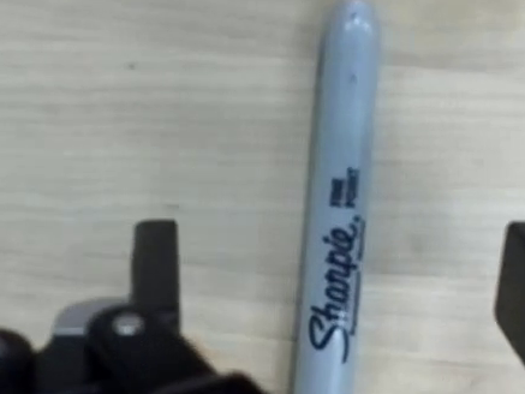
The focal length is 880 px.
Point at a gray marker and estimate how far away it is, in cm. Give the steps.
Position in the image: (352, 37)
Opposite edges: (306, 223), (366, 228)
Apparent size = √((366 − 306)² + (228 − 223)²) = 60 px
True size ≈ 1.2 cm
Distance from the camera = focal length × true size ÷ apparent size = 880 × 1.2 ÷ 60 = 17.6 cm
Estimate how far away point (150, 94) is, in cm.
17.4
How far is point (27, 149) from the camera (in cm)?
17.2
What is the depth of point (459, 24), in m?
0.178
